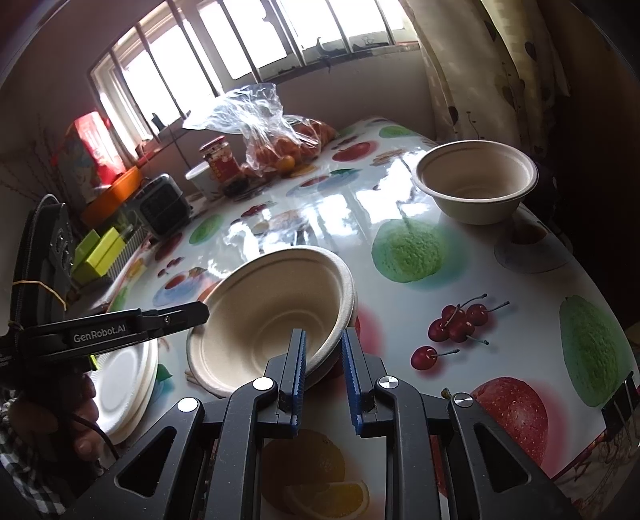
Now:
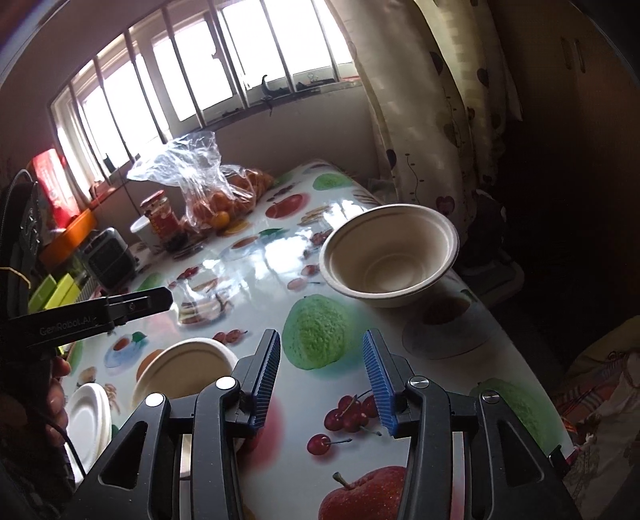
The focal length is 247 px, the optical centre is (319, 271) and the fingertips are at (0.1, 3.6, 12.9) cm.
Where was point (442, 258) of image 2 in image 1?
[523, 184]
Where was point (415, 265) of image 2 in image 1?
[494, 193]
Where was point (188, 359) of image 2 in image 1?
[272, 270]
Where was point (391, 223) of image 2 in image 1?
[471, 156]
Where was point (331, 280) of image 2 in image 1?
[430, 188]
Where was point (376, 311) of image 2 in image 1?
[465, 229]
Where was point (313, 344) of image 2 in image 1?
[407, 259]
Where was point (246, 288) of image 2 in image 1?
[322, 218]
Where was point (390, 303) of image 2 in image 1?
[480, 219]
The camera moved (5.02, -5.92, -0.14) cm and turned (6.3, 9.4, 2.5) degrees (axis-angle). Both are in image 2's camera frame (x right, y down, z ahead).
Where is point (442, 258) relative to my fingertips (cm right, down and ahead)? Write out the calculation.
In image 1: (523, 184)
Lens distortion: too large to triangulate
Depth ≈ 20.1 cm
Right of the camera ≈ 11.1 cm
Down from the camera ≈ -1.2 cm
From the fingertips = (right, down, depth) − fingertips = (11.1, -1.2, 20.1) − (0.1, 3.6, 12.9) = (11.0, -4.8, 7.2) cm
Between the fingers? no
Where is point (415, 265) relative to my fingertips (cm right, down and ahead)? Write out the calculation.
In image 1: (494, 193)
Lens distortion: too large to triangulate
Depth ≈ 24.8 cm
Right of the camera ≈ 10.2 cm
Down from the camera ≈ -0.7 cm
From the fingertips = (right, down, depth) − fingertips = (10.2, -0.7, 24.8) − (0.1, 3.6, 12.9) = (10.1, -4.3, 11.9) cm
Between the fingers? no
